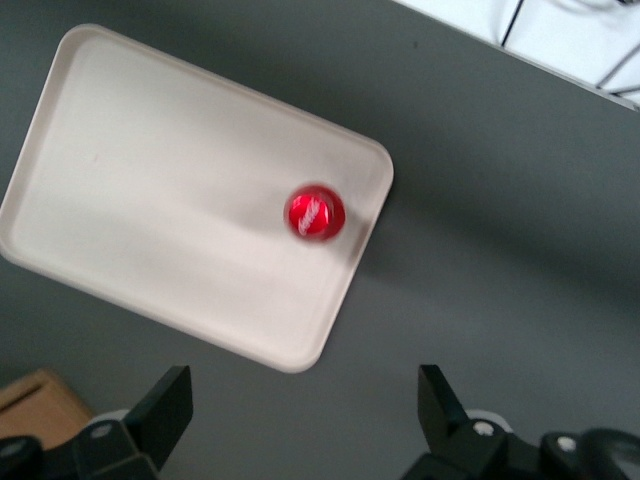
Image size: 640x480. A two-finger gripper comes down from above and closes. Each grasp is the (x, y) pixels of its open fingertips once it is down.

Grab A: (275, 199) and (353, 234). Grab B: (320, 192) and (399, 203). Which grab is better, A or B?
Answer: A

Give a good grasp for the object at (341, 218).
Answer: [[276, 209], [356, 218]]

